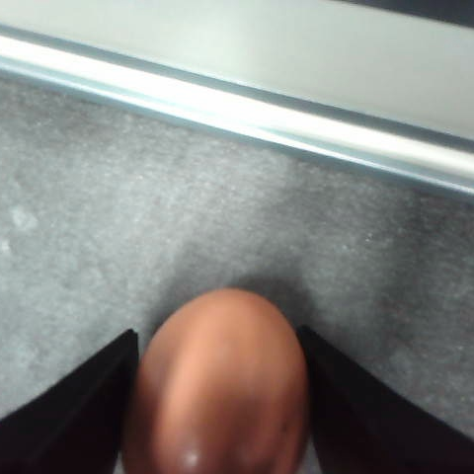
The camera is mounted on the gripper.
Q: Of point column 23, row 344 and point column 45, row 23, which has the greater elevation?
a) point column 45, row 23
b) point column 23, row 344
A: a
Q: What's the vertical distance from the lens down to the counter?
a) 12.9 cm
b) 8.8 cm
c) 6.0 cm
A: a
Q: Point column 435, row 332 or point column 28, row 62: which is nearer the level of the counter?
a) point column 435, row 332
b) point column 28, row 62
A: a
